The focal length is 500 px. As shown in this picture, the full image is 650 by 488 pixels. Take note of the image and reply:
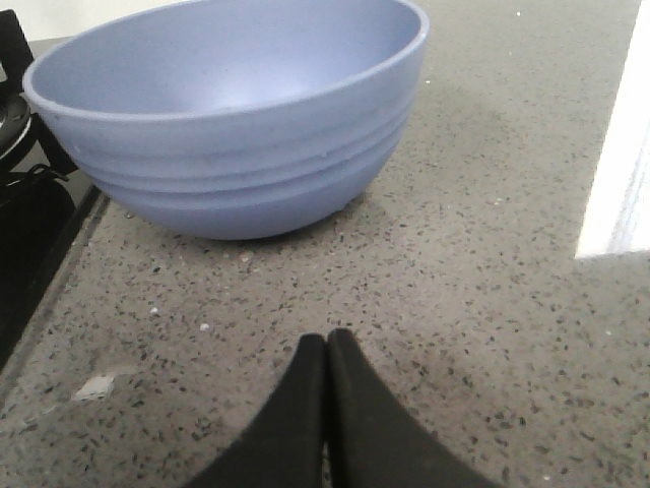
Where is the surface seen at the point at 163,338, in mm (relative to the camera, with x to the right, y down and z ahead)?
(-57, 36, 171)

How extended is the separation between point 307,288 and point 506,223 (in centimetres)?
8.6

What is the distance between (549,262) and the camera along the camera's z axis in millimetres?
182

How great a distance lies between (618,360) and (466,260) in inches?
2.30

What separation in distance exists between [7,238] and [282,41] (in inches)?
6.31

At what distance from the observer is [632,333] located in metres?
0.154

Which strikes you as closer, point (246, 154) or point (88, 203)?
point (246, 154)

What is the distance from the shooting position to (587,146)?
24.3cm

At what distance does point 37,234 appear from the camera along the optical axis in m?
0.223

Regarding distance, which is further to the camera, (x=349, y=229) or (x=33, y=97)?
(x=349, y=229)

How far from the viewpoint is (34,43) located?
50.4 cm

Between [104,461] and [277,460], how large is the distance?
95 millimetres

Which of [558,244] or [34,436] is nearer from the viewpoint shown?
[34,436]

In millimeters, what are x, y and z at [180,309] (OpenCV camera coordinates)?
(-54, 28, 181)

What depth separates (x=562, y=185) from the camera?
219 millimetres

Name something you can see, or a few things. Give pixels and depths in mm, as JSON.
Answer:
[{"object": "light-blue bowl", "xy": [235, 112], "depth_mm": 133}]

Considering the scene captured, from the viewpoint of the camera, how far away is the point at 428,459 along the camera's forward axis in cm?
6.6

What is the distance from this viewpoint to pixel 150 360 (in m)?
0.164
